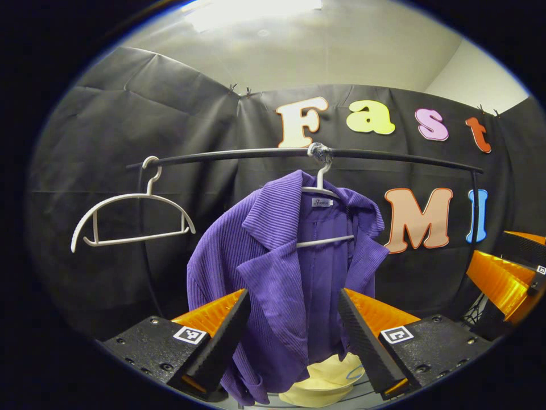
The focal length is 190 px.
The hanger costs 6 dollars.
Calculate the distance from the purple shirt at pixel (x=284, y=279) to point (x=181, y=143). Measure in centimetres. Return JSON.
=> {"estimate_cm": 65.2}
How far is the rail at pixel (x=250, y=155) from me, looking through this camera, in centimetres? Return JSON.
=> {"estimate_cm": 30.6}
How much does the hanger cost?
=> 6 dollars
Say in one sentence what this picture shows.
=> A fisheye view shows gripper fingers in front of a purple corduroy jacket hanging on a rail beside an empty white hanger.
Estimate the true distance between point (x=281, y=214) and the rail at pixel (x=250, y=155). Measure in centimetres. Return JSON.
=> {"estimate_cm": 16.3}
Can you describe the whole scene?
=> A purple ribbed jacket and an empty white hanger hang from a dark rail, with black and orange gripper fingers reaching in from below. Behind them is a black cloth backdrop with large colourful letters on it. A pale yellow object sits below the jacket, and a bright light shines from the ceiling.
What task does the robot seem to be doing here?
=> Handling clothes on hangers
